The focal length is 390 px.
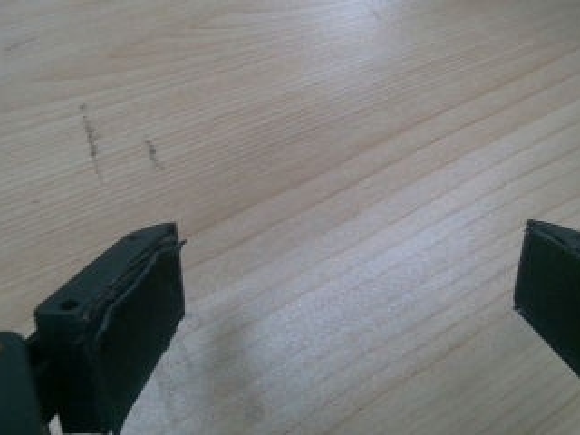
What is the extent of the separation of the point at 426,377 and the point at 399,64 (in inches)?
5.09

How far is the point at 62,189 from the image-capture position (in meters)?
0.15

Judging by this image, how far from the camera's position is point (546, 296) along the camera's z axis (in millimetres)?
75

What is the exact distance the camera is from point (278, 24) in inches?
7.39

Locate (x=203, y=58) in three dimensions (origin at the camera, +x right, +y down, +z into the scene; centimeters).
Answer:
(-3.9, -7.2, 17.9)

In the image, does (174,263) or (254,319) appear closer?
(174,263)

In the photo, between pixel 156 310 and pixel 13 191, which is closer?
pixel 156 310

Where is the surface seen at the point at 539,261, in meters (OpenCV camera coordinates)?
(0.049, 0.009, 0.075)

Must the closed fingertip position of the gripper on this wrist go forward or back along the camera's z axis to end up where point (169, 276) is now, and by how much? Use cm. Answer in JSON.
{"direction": "back", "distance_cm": 2.7}

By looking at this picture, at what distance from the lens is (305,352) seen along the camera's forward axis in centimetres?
11.7

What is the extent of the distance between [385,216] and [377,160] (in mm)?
24

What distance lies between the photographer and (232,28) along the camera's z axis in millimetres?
188

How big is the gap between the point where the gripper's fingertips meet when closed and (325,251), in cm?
2.0

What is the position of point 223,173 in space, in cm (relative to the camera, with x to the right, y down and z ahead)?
(-2.5, -1.7, 15.0)

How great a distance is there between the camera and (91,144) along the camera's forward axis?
0.524 feet

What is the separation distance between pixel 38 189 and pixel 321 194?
10.6 centimetres

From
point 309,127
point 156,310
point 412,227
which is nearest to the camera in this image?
point 156,310

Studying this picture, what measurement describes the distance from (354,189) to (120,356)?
97 mm

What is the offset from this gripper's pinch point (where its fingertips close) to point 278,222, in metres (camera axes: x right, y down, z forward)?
(-0.019, -0.006, 0.026)

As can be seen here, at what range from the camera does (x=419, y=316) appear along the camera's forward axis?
0.12 m

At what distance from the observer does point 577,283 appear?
0.222 feet

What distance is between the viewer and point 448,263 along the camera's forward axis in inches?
5.01

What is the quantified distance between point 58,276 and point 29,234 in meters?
0.02

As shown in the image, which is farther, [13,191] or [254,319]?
[13,191]

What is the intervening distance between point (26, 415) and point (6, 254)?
0.11 metres

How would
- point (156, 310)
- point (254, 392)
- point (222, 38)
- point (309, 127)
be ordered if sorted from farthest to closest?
point (222, 38), point (309, 127), point (254, 392), point (156, 310)

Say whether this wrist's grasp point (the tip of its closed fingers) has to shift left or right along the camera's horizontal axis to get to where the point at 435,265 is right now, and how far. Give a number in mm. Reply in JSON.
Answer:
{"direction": "right", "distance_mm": 33}
